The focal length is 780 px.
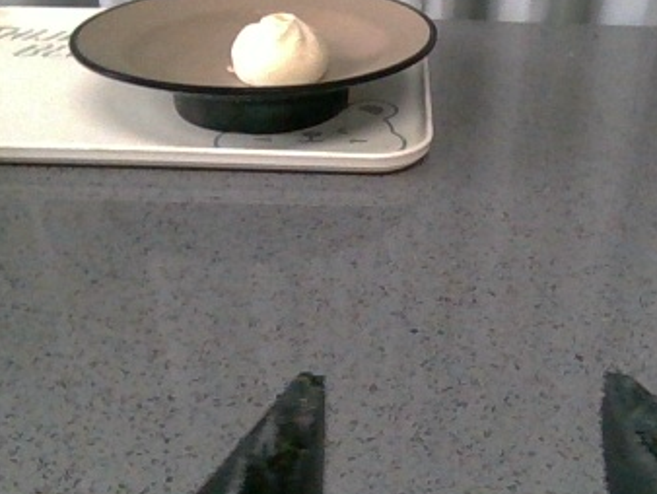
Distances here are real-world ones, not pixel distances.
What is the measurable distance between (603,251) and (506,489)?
0.515ft

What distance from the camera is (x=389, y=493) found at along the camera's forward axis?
9.61 inches

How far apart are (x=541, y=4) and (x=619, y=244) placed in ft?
1.304

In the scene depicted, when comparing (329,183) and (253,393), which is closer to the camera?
(253,393)

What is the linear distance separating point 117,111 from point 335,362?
0.923ft

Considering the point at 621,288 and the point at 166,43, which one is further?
the point at 166,43

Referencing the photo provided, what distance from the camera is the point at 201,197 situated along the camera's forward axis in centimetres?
41.1

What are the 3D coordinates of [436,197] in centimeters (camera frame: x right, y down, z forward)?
(5.7, -2.6, 40.7)

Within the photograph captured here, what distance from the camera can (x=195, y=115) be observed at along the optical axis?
1.580 feet

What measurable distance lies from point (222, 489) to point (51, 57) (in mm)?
593

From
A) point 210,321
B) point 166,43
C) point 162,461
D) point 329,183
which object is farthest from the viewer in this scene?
point 166,43

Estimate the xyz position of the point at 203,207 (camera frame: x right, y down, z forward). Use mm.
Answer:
(-64, -21, 402)

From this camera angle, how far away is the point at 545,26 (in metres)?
0.679

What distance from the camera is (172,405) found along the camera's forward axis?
0.920ft

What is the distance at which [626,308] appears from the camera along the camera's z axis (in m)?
0.322

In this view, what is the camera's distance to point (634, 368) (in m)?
0.290

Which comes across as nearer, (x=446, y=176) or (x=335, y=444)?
(x=335, y=444)

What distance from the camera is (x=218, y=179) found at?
0.428 m

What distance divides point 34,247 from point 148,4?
0.245 meters

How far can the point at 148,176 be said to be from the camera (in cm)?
43.4

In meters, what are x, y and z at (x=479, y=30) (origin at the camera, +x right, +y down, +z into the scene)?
(0.132, -0.191, 0.666)

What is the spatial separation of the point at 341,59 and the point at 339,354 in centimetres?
28.2

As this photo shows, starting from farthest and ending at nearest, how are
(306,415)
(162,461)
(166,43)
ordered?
1. (166,43)
2. (162,461)
3. (306,415)
